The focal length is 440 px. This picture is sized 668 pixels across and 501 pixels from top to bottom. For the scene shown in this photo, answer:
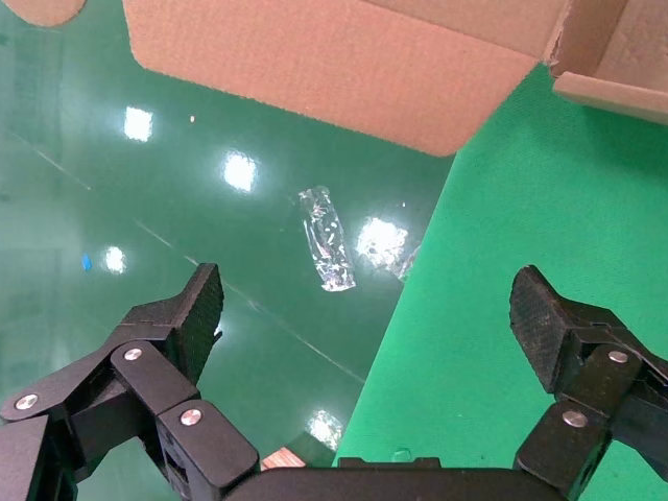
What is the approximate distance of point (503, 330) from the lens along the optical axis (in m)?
0.245

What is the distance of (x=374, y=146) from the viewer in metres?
0.280

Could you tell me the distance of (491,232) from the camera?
0.790 ft

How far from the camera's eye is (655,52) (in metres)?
0.201

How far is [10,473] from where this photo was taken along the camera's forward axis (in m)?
0.076
